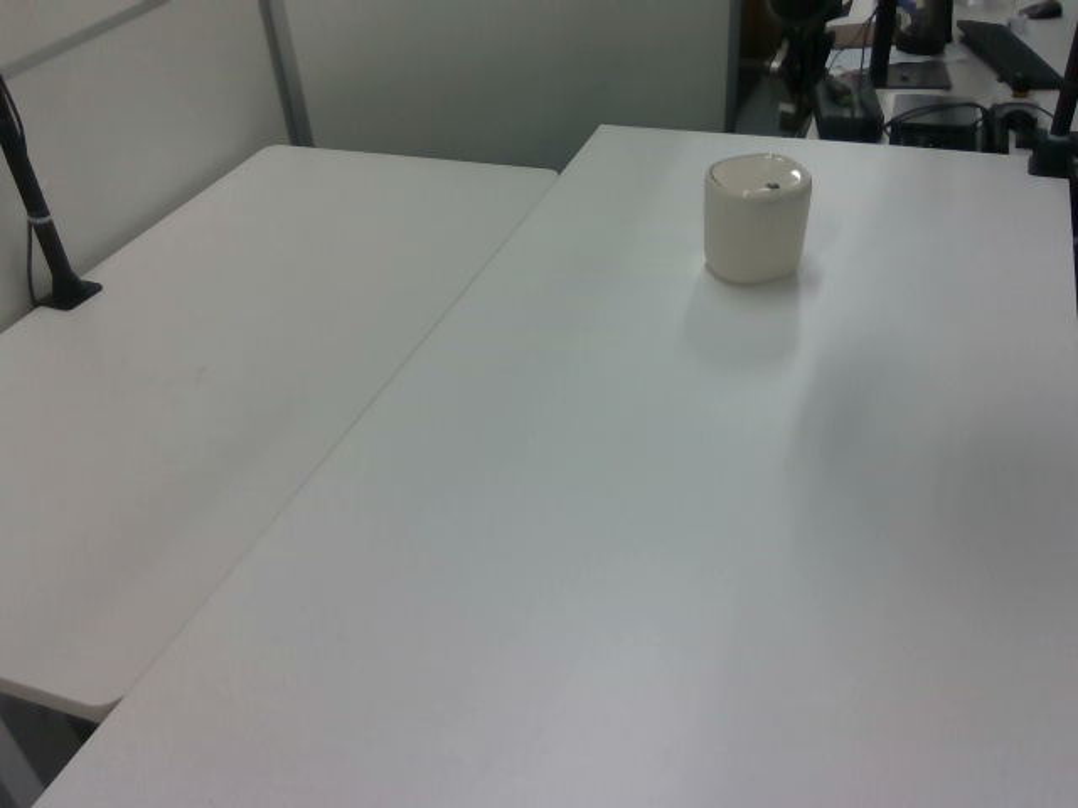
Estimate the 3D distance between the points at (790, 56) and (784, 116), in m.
0.083
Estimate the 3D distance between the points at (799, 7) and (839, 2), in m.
0.044
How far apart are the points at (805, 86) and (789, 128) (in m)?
0.047
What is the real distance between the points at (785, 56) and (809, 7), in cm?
5.2
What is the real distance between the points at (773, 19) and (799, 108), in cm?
10.7
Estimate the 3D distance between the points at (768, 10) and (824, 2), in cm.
5.8
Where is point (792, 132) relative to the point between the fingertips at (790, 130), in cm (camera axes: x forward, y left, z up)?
-0.8, 0.0, -0.4
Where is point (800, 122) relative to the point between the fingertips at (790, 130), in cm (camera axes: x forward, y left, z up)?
-1.1, -0.8, 0.6
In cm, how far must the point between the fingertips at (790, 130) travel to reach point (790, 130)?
1.6
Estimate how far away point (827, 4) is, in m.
1.017
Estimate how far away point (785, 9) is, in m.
1.026
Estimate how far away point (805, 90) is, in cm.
110.6
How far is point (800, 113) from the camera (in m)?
1.117
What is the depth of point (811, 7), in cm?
101.6
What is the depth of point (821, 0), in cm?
101.3
